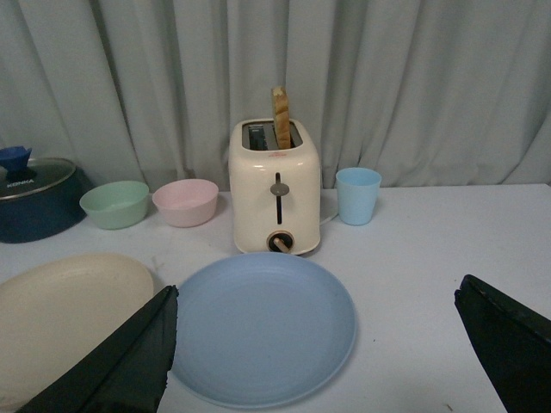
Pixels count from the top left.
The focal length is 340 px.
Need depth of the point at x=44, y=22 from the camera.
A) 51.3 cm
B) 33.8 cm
A
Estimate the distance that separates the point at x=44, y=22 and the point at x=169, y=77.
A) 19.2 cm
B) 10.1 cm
A
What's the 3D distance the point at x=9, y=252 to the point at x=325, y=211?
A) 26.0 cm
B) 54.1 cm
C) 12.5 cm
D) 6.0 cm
B
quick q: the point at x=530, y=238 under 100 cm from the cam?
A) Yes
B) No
A
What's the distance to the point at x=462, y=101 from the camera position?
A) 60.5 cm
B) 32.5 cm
A
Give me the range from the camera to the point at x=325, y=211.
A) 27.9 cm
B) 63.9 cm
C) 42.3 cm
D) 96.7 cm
B
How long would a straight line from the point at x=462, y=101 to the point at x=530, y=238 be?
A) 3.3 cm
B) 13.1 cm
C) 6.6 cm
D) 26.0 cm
D
